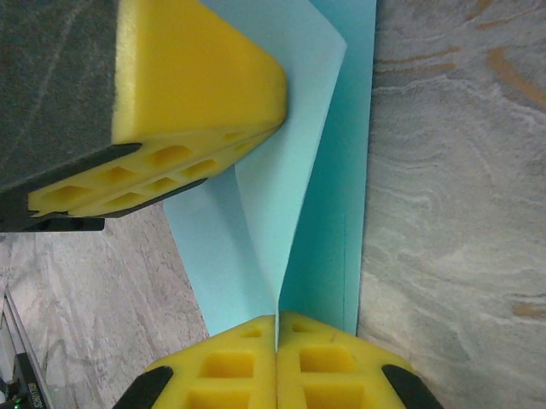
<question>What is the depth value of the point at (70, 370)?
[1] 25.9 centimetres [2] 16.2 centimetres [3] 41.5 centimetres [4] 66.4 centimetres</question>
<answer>1</answer>
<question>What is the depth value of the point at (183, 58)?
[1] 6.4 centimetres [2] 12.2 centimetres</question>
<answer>1</answer>
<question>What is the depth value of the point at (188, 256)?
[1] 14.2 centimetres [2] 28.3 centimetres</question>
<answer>1</answer>
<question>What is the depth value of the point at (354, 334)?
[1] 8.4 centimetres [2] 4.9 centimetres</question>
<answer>1</answer>
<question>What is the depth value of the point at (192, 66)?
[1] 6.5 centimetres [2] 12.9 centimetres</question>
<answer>1</answer>
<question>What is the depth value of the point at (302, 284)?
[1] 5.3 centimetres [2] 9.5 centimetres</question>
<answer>2</answer>
